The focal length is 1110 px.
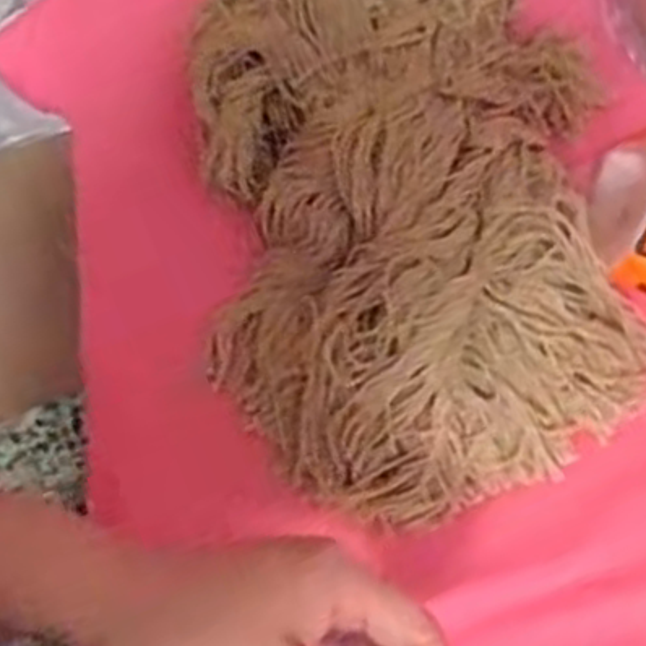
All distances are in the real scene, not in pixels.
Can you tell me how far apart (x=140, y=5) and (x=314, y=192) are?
20.3 centimetres

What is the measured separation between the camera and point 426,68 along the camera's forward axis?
22.30 inches

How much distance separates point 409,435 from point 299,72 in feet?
0.665

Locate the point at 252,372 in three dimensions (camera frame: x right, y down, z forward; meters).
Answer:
(-0.037, 0.026, 0.586)

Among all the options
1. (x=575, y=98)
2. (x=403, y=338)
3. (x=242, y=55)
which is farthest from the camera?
(x=575, y=98)

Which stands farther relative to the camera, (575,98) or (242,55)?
(575,98)

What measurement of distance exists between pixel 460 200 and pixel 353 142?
6.2cm

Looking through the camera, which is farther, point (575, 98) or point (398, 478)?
point (575, 98)

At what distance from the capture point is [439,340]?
0.532 m

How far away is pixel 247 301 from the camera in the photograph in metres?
0.597

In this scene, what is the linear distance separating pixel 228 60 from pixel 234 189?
70 mm

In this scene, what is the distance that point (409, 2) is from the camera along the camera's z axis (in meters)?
0.594

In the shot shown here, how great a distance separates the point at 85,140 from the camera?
0.695 metres

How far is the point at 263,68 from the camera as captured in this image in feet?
1.933

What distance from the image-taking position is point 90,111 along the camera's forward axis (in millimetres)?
693

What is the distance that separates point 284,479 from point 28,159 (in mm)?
499

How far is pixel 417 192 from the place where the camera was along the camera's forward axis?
1.782 ft

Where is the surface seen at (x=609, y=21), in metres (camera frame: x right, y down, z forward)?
(0.180, -0.189, 0.683)

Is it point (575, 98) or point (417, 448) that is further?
point (575, 98)

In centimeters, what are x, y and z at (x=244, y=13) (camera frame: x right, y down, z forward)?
(-4.4, -17.1, 60.7)

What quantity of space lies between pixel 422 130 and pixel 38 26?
296 mm

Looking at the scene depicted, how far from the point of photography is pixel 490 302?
1.821 feet

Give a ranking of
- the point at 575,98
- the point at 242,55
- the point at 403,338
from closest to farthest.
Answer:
the point at 403,338, the point at 242,55, the point at 575,98
